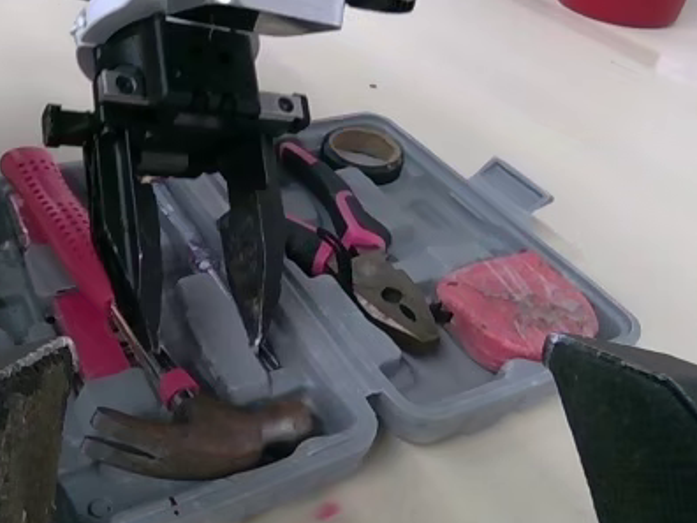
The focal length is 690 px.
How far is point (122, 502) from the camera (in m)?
0.208
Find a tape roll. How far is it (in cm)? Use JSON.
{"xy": [361, 148], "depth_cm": 37.1}
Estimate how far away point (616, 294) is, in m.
0.308
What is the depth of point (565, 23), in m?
0.596
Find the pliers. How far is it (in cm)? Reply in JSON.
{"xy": [361, 254], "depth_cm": 29.1}
